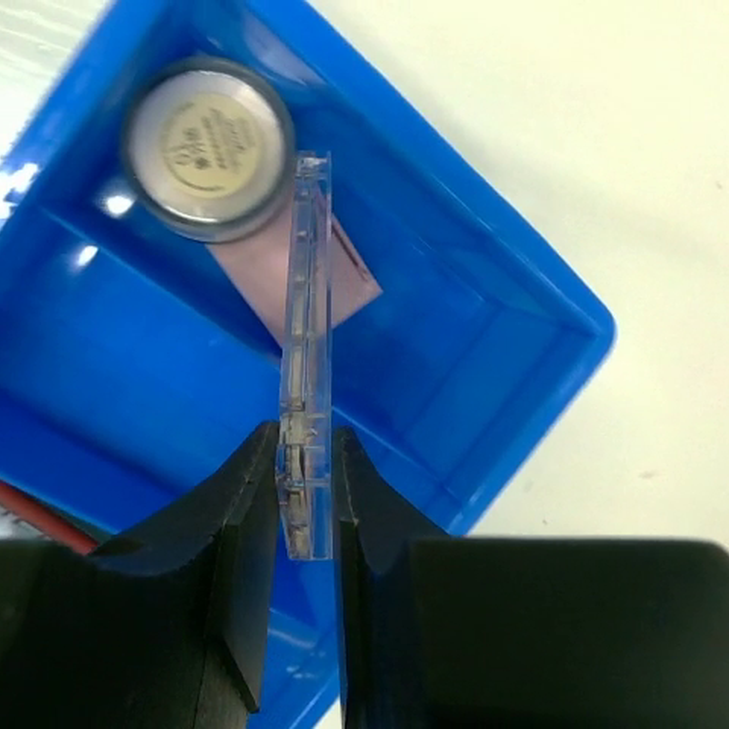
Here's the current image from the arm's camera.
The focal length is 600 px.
open gripper how much for the round compact?
a: 9.9 centimetres
b: 5.9 centimetres
b

Distance, the blue divided bin at x=97, y=375 to the round compact at x=210, y=137?
a: 5.3 centimetres
b: 11.0 centimetres
b

Which is farther from the spot the photo was taken from, the round compact or the blue divided bin?
a: the round compact
b: the blue divided bin
b

